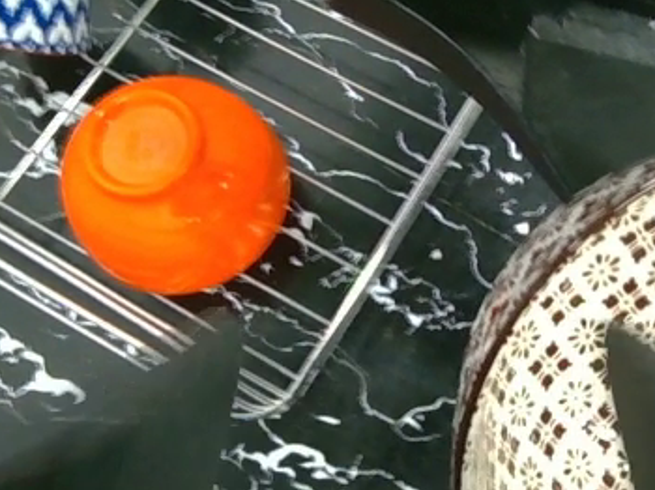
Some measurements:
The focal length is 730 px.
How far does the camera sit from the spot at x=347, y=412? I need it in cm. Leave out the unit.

37.5

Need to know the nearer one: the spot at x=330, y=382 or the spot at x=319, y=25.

spot at x=330, y=382

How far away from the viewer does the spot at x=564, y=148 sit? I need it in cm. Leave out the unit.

16.8

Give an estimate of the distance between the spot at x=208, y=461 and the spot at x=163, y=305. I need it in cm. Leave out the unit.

28.8

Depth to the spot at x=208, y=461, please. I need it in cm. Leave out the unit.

12.7

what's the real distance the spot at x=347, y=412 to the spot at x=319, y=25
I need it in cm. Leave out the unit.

22.8

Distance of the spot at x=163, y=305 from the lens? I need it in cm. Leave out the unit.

40.7

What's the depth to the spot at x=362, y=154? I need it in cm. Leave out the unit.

41.4

